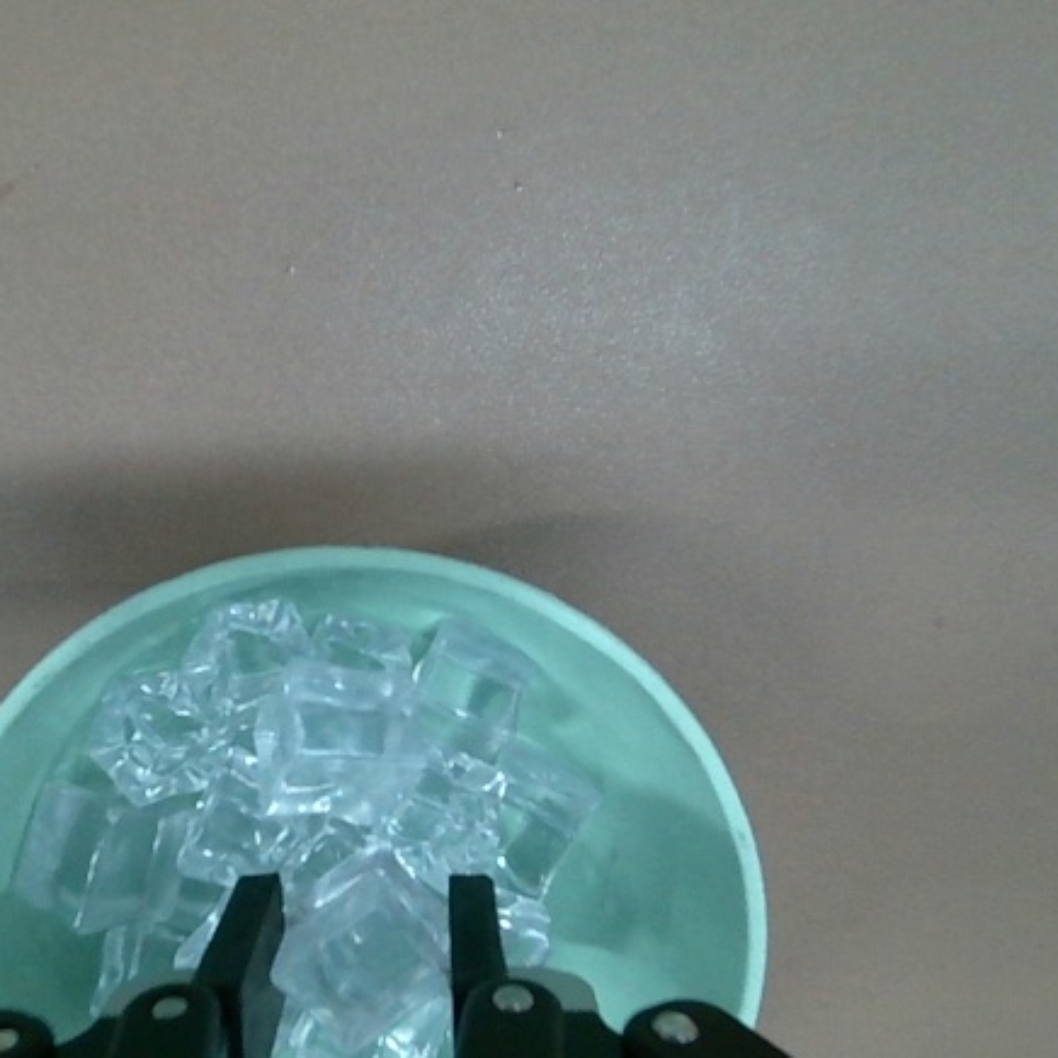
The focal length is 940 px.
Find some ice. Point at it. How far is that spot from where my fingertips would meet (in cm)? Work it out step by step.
Where the fingertips would meet: at (363, 928), depth ≈ 16.4 cm
Ice: at (547, 801), depth ≈ 18.1 cm
Forward = object depth - fingertip depth = 18.1 - 16.4 = 1.7 cm
Right of the fingertips ≈ 3.4 cm
Down from the fingertips ≈ -1.8 cm
Total distance = √(forward² + right² + down²) = √(1.7² + 3.4² + (-1.8)²) = 4.2 cm
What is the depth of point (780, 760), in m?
0.20
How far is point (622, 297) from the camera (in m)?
0.18
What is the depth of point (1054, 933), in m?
0.21
